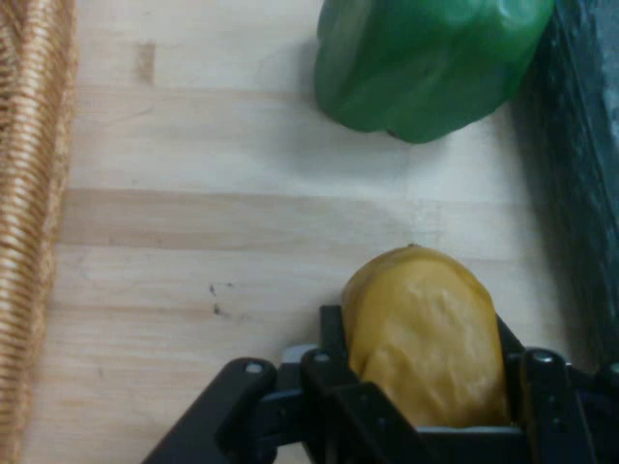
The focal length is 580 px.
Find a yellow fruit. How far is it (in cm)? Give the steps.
Position in the image: (422, 329)
Edges: (349, 350), (497, 329)
Apparent size = √((497 - 349)² + (350 - 329)²) = 149 px
Real size ≈ 3.9 cm
Distance = focal length · real size / apparent size = 580 · 3.9 / 149 = 15.2 cm
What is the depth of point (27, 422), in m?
0.220
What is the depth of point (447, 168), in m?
0.240
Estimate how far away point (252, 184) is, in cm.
24.1
